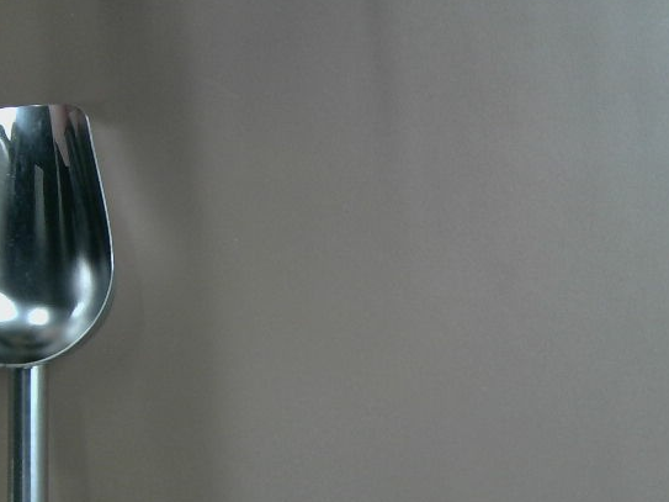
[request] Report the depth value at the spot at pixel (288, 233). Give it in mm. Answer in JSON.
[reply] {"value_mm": 341}
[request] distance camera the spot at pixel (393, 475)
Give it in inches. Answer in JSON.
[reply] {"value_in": 13.7}
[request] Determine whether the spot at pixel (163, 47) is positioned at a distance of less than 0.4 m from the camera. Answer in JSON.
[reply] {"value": true}
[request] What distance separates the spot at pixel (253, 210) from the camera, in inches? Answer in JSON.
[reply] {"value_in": 13.4}
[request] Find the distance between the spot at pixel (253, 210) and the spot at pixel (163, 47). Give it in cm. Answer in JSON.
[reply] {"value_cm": 10.8}
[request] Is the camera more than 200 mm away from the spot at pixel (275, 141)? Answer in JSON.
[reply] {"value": true}
